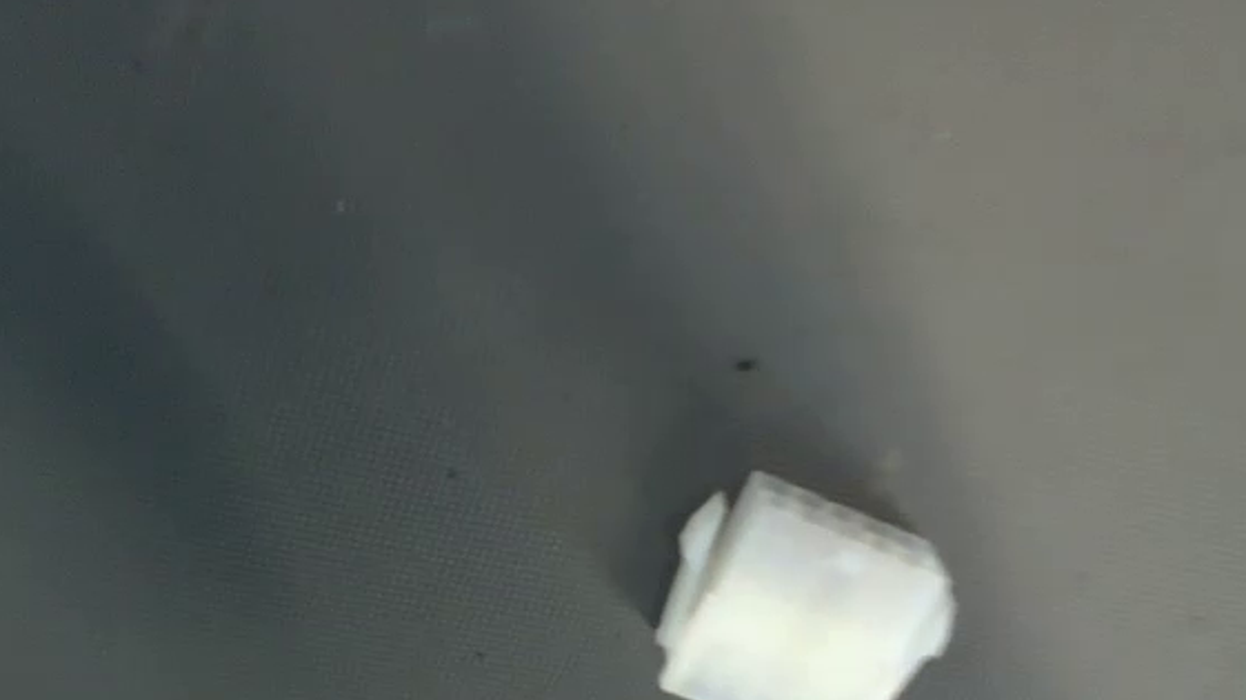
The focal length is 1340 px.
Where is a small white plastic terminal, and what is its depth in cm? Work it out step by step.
Position in the image: (807, 612)
Endpoints: (680, 568), (922, 662)
Apparent size = sqrt((922 - 680)**2 + (662 - 568)**2) = 260 px
Actual size ~ 3.1 cm
Distance from the camera = focal length * actual size / apparent size = 1340 * 3.1 / 260 = 16.0 cm
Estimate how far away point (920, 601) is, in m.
0.15
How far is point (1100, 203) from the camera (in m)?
0.14
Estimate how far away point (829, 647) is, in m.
0.15
